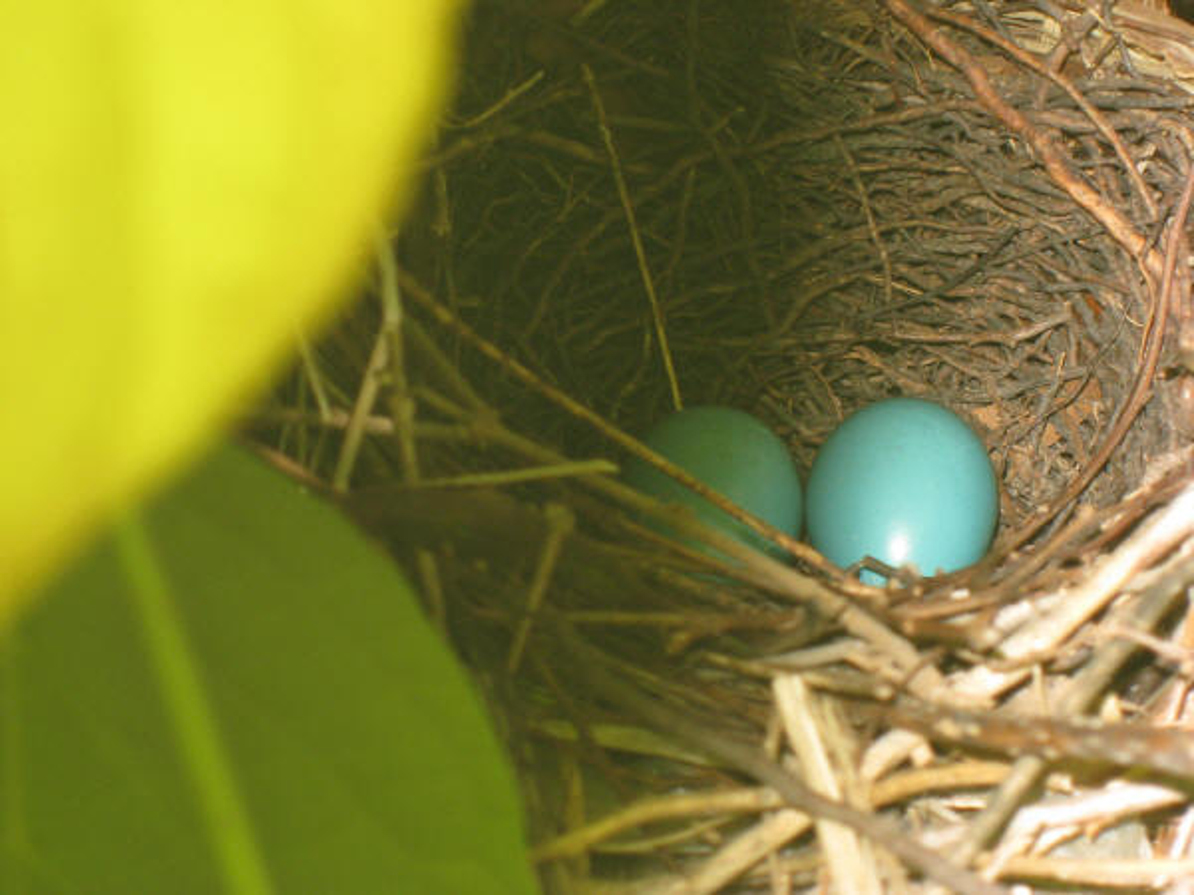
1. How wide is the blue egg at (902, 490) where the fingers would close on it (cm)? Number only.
2.1
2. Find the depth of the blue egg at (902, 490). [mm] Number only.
152
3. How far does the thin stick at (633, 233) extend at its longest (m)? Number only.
0.041
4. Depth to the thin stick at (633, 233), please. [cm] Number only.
16.0
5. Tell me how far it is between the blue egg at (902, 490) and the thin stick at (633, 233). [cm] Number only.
4.2
